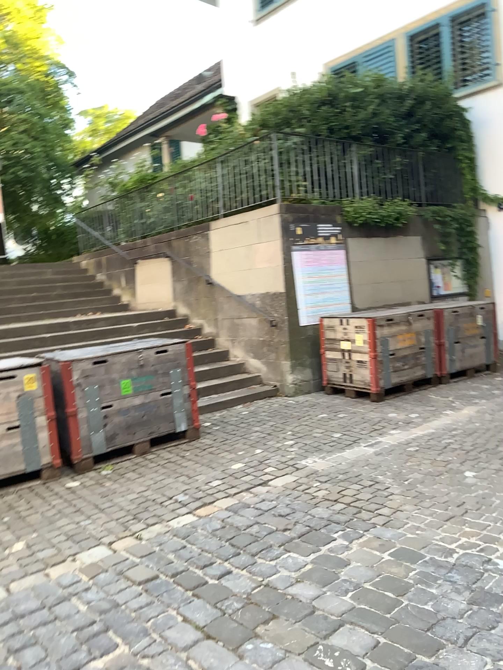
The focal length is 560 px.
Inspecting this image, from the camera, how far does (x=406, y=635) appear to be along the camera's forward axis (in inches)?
81.3

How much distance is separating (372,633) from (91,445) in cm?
319

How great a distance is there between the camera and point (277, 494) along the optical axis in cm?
373

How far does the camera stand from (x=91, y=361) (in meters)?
4.77

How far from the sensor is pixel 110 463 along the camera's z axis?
4.80m

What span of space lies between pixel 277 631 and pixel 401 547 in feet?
2.81

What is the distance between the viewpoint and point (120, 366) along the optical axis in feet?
16.0

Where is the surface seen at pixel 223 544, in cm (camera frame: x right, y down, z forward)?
(-15, 119, 306)

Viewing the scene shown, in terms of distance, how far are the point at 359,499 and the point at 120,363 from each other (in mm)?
2416

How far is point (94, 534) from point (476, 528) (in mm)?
2216

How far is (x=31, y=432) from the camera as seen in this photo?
14.5 feet

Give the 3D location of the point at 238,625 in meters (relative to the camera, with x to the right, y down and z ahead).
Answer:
(-0.05, 1.22, 2.27)

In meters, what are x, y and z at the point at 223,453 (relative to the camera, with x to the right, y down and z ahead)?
(-0.24, 1.08, 4.82)

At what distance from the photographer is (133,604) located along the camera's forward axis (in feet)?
8.38

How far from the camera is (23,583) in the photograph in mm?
2914

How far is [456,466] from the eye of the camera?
3.85 meters

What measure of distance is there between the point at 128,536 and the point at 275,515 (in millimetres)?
887
